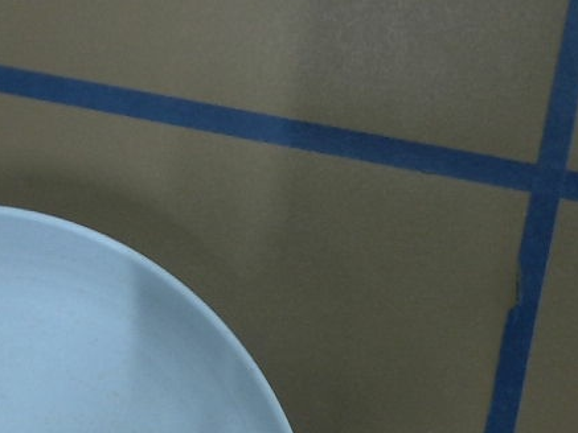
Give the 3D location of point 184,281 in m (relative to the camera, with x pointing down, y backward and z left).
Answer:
(0.023, -0.216, 0.037)

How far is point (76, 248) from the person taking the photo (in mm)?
199

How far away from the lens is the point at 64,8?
22.6cm

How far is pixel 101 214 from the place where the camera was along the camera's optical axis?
8.64 inches

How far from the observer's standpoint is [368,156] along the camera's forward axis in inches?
8.53

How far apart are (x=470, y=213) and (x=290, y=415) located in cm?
9.4

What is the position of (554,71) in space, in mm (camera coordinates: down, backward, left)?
(-51, -217, -93)

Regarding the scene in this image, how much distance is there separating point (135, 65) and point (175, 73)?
0.015 metres

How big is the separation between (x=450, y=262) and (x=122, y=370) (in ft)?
0.393

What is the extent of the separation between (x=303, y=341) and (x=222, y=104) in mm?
89

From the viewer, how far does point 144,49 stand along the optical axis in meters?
0.224

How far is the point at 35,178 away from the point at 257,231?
8.3 centimetres

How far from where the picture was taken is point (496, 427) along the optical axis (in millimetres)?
206

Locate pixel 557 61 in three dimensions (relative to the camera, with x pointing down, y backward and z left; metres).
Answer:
(-0.054, -0.217, -0.094)

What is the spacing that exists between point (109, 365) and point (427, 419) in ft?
0.367

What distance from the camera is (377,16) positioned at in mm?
221

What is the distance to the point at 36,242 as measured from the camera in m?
0.200

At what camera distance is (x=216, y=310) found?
21.5 cm
